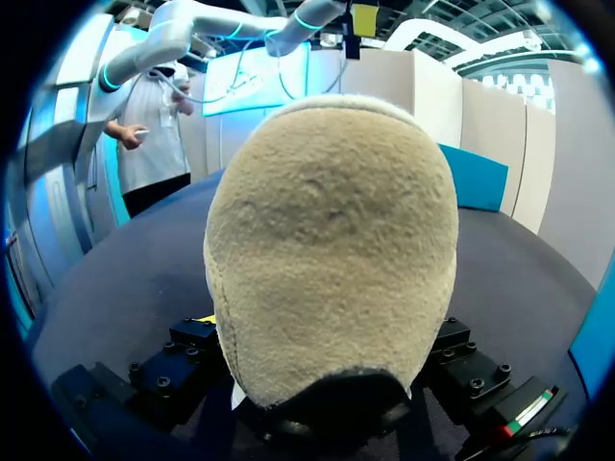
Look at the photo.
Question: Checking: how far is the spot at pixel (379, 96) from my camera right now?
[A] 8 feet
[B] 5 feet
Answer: B

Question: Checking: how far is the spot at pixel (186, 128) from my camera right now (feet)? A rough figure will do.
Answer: 5 feet

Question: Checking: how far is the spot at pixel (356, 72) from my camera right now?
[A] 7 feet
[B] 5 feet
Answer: B

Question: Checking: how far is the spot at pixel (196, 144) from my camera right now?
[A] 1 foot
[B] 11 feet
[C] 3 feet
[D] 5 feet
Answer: D

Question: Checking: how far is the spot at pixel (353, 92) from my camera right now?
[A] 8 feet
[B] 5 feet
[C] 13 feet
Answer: B

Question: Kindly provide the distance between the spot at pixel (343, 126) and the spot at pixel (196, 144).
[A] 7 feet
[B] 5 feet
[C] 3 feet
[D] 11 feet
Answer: A

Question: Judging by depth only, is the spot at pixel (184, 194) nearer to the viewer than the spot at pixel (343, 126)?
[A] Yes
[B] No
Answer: B

